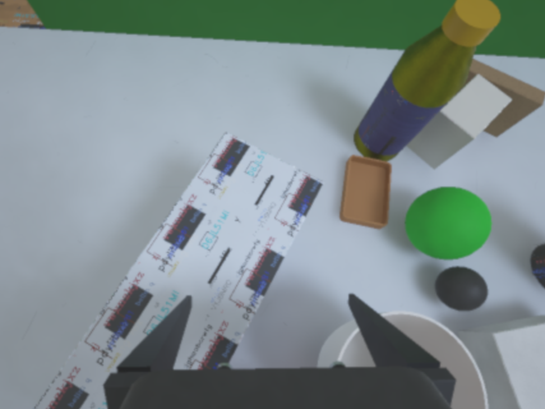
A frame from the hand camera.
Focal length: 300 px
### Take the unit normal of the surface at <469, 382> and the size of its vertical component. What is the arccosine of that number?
approx. 89 degrees

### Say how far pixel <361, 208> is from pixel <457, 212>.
approx. 8 centimeters

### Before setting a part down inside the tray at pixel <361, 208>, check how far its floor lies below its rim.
approx. 1 centimeter

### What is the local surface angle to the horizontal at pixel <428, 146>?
approx. 90 degrees

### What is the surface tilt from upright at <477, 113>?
approx. 90 degrees

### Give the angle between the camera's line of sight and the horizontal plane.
approx. 68 degrees

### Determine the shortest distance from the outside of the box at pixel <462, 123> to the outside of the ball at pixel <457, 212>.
approx. 4 centimeters

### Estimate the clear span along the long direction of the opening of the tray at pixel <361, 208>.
approx. 7 centimeters

